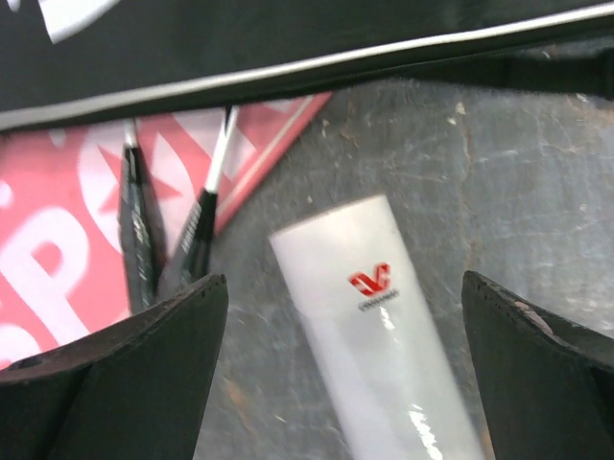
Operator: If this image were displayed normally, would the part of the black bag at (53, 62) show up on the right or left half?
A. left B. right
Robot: A
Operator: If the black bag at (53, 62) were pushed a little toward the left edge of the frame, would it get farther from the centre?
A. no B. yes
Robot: B
